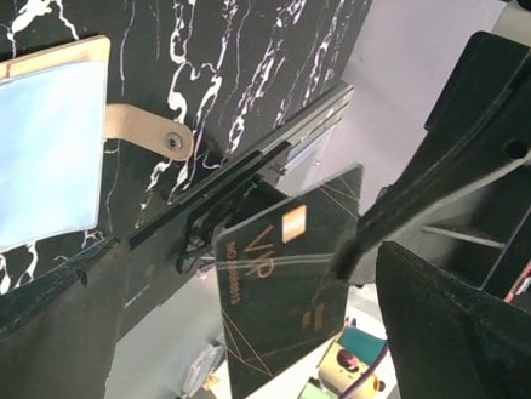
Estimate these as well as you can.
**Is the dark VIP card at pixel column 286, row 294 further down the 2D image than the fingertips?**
yes

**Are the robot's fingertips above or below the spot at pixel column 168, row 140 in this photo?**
below

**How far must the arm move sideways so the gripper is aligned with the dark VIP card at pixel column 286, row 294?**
0.012 meters to the right

